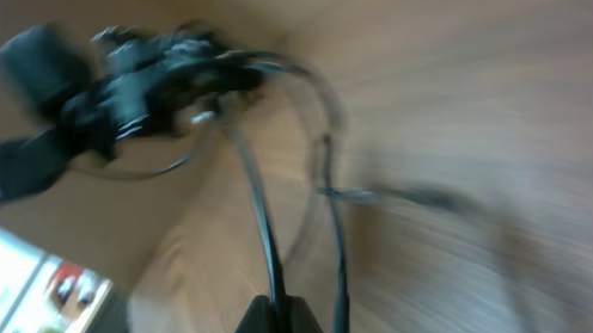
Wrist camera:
In the depth comparison of the surface at 289,219 and the surface at 457,141, the closer one is the surface at 457,141.
Straight-line distance, the surface at 274,31 to the surface at 546,67: 826 millimeters.
The surface at 289,219 and the surface at 520,319 are 296 millimeters apart.
From the lens, the surface at 260,35 is about 1011 millimeters away.
A string stretched from the surface at 31,290 to the surface at 457,141 would measure 2535 millimeters.
The surface at 520,319 lies at roughly 208 millimeters from the camera.
Along the camera's viewing axis, the surface at 31,290 is 2115 millimeters out.
